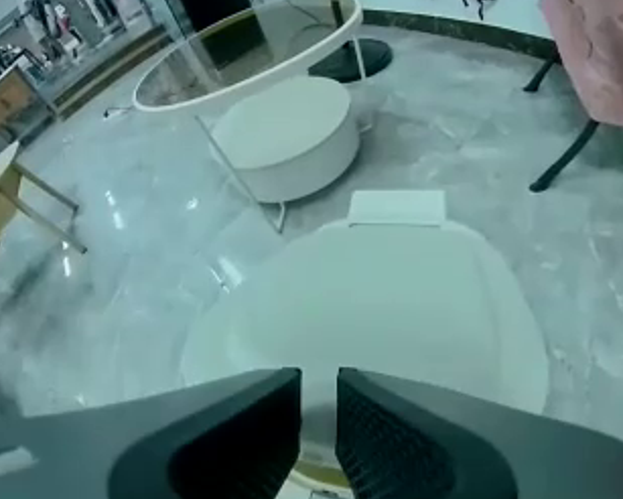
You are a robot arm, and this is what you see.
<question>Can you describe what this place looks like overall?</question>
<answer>It looks like an indoor seating or display area with a shiny, marble-like floor. A smooth, pale, rounded object sits just in front of the gripper, with a glass-topped table and a low drum-shaped piece beyond it. Other furniture stands at the sides, and the far background is cluttered and blurry.</answer>
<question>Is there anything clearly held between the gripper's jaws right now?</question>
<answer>No, the two dark jaws look open, with a gap between them and nothing clearly gripped.</answer>
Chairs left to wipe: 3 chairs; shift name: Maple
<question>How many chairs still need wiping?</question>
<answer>3 chairs</answer>
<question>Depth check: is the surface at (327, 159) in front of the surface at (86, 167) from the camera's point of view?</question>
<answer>Yes.</answer>
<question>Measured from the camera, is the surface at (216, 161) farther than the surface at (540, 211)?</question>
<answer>Yes.</answer>
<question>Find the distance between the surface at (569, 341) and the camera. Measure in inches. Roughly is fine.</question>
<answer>20 inches.</answer>
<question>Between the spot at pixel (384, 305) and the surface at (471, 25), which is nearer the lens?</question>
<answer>The spot at pixel (384, 305).</answer>
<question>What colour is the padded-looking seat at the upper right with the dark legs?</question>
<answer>It is pink.</answer>
